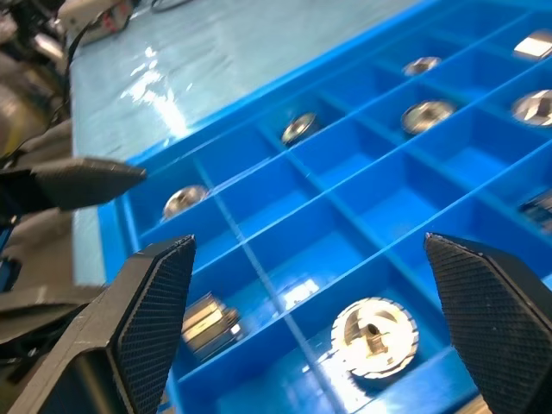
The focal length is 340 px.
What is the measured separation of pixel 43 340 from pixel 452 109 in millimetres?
261

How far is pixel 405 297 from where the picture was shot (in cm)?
17.2

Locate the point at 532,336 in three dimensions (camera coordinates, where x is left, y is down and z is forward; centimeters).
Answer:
(-4.8, 2.4, 6.2)

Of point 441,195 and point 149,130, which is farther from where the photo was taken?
point 149,130

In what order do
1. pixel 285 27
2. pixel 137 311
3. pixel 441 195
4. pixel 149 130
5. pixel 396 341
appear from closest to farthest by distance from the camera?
pixel 137 311
pixel 396 341
pixel 441 195
pixel 149 130
pixel 285 27

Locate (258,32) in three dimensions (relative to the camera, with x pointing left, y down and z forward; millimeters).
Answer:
(19, -259, 502)

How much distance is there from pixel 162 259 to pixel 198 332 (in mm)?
103

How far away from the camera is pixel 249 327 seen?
0.642 feet

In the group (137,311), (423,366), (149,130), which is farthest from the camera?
(149,130)

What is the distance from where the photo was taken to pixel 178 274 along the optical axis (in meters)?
0.088

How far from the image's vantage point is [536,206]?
16.5 centimetres

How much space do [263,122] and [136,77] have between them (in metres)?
0.352

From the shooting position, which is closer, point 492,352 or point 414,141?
point 492,352

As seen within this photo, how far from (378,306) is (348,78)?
0.195m

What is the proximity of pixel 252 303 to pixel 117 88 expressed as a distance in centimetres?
45.1

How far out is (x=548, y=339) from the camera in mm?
59

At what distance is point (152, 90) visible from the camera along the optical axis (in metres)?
0.472

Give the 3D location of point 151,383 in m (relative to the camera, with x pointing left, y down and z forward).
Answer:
(0.024, 0.036, 0.069)

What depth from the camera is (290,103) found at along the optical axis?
0.878 feet

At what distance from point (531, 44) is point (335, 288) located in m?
0.236

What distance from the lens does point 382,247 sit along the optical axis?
171mm

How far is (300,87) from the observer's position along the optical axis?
265mm

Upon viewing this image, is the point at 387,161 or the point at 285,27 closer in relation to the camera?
the point at 387,161
